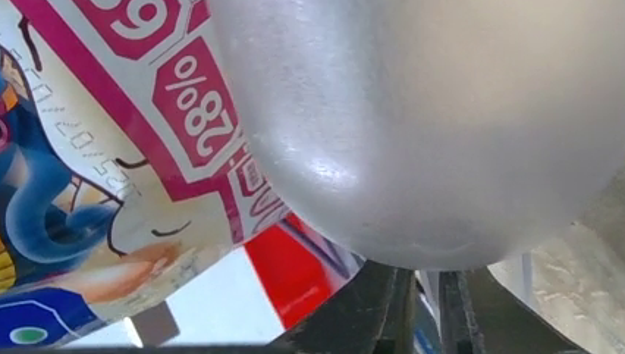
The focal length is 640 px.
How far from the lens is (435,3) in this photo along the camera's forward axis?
7.6cm

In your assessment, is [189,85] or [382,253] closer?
[382,253]

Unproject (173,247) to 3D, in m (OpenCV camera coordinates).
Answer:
(-0.048, 0.025, 0.242)

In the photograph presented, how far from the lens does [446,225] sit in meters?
0.093

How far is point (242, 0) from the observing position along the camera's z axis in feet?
0.285

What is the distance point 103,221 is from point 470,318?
15.3 cm

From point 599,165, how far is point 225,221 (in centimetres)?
17.3

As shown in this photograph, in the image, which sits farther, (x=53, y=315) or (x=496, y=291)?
(x=53, y=315)

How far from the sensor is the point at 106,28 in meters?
0.188

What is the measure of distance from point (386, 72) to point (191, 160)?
0.145 metres

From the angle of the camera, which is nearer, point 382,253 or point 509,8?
point 509,8

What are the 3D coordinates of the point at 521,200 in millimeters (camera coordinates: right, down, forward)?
(31, 4, 92)

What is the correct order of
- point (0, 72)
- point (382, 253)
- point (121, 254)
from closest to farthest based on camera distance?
point (382, 253) < point (0, 72) < point (121, 254)

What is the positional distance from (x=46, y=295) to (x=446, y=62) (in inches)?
7.54

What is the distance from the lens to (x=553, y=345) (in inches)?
2.93

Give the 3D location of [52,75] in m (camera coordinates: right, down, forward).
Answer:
(-0.069, -0.028, 0.188)

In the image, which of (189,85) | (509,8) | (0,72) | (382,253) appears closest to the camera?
(509,8)

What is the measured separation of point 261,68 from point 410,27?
0.076ft

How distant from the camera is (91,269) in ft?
0.746

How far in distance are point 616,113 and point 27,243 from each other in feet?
0.571

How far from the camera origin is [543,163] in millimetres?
89

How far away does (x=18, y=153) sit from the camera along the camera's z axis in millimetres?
195

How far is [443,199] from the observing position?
0.296 ft
